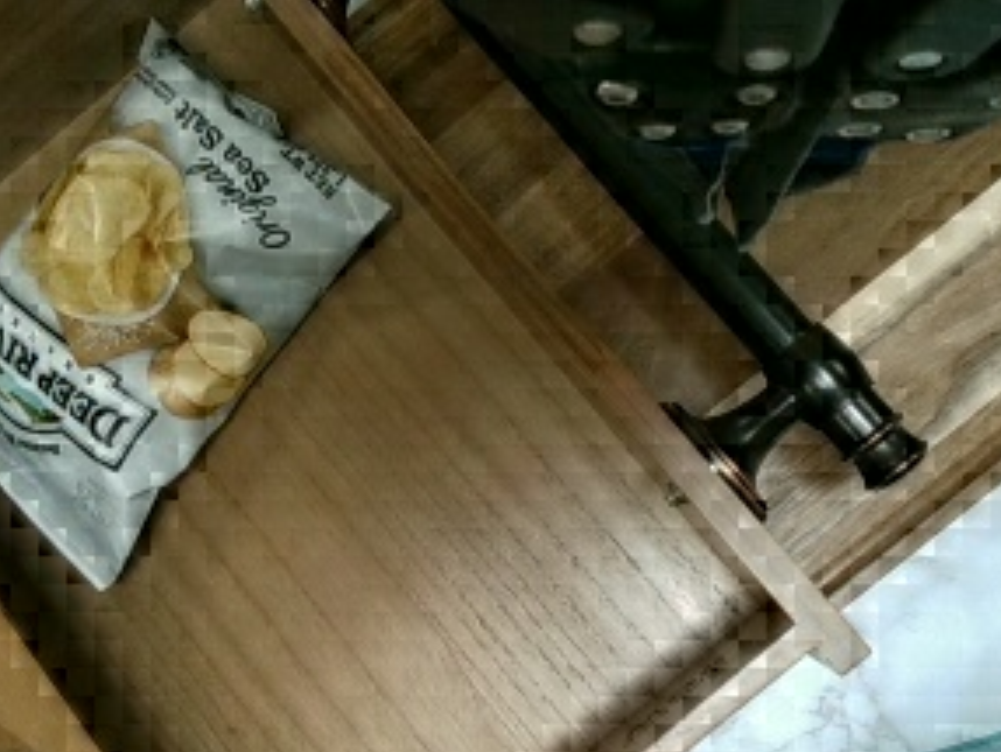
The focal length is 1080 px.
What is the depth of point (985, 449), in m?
0.420
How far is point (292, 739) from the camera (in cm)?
41.7
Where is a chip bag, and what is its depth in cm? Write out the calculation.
Pixel: (152, 285)
Endpoints: (1, 481), (271, 115)
Size in pixels = √((271 − 1)² + (481 − 115)²) = 455 px
Physical size ≈ 17.4 cm
Depth = focal length × physical size / size in pixels = 1080 × 17.4 / 455 = 41.3 cm
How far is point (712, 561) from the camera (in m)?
0.412
